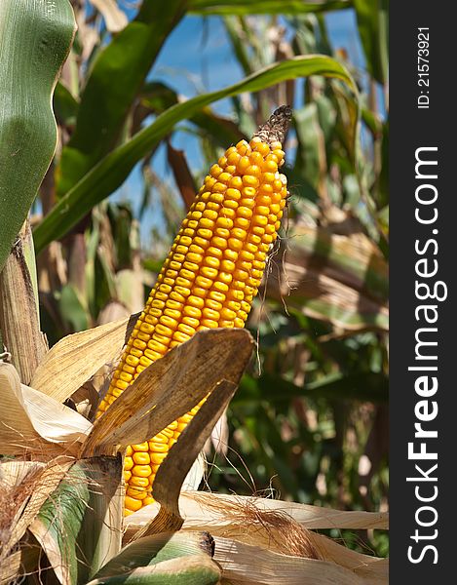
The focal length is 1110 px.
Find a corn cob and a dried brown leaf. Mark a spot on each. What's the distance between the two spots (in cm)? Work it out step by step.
Corn cob: pixel (206, 279), depth ≈ 49.7 cm
Dried brown leaf: pixel (171, 387), depth ≈ 43.8 cm
Offset across the image ≈ 4.5 cm
Depth offset = 49.7 − 43.8 = 5.9 cm
Total distance = √(offset across the image² + depth offset²) = √(4.5² + 5.9²) = 7.4 cm
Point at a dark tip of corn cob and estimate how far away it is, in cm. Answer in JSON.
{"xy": [276, 126], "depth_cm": 51.8}
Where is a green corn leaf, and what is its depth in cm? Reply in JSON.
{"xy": [163, 128], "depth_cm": 72.4}
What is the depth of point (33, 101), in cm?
50.7
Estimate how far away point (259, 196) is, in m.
0.499
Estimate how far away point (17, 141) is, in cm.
49.9
